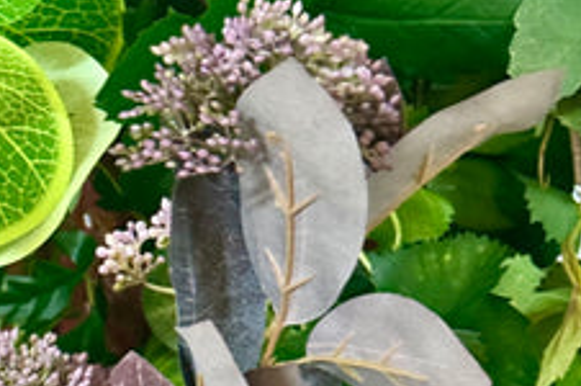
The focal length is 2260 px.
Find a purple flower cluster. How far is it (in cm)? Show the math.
Pixel: (230, 68)
Endpoints: (122, 114), (386, 65)
Span in pixels = √((386 - 122)² + (114 - 65)²) = 269 px
Actual span ≈ 7.5 cm
Distance = focal length × actual span / span in pixels = 2260 × 7.5 / 269 = 63.0 cm
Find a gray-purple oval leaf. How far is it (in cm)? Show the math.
Pixel: (302, 191)
Endpoints: (289, 60), (309, 320)
Span in pixels = √((309 - 289)² + (320 - 60)²) = 261 px
Actual span ≈ 7.2 cm
Distance = focal length × actual span / span in pixels = 2260 × 7.2 / 261 = 62.3 cm
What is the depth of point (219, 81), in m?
0.62
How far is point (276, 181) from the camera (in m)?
0.62
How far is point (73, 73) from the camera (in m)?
0.75
